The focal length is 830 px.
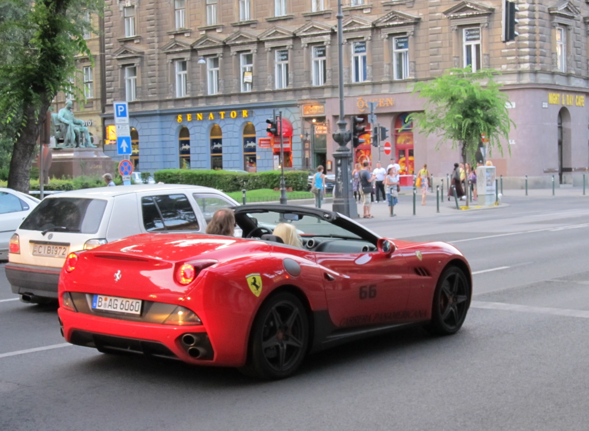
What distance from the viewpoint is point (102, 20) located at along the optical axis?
2287 inches

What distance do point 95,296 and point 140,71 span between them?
51.8m

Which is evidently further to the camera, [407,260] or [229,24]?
[229,24]

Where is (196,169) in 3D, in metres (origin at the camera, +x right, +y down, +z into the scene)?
(-5.77, -2.73, 49.09)

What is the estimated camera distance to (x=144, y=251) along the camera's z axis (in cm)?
598

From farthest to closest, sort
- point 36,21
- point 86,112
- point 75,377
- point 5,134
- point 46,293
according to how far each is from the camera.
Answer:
point 86,112
point 5,134
point 36,21
point 46,293
point 75,377

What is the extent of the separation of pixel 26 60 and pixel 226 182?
21.5m

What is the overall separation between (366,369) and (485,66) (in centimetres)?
3858

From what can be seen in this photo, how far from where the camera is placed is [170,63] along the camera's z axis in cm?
5478

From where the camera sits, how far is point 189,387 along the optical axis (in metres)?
5.86

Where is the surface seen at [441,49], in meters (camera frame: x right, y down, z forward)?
(7.84, -8.87, 44.56)

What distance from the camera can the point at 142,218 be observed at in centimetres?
930

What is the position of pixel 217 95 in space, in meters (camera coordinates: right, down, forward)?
(-4.84, -7.60, 52.66)

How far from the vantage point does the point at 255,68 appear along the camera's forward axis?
2013 inches

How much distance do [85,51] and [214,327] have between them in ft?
49.4

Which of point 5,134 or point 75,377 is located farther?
point 5,134

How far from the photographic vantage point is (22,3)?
2003 cm

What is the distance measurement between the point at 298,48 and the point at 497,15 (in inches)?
485

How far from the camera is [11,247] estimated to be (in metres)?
9.63

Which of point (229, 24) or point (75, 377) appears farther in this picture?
point (229, 24)

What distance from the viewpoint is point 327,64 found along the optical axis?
48219mm

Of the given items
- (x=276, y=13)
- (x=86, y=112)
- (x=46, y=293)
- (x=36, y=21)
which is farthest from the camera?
(x=86, y=112)

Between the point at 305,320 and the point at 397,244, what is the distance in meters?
1.68
